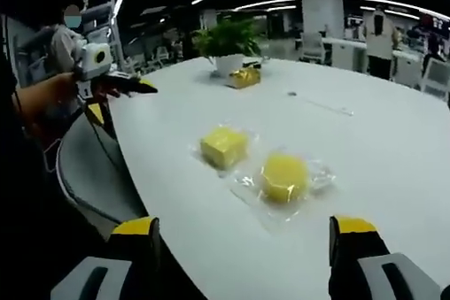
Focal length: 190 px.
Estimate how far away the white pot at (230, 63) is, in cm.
98.7
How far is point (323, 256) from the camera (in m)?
0.198
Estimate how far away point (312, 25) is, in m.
4.447
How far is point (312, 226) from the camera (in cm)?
24.1
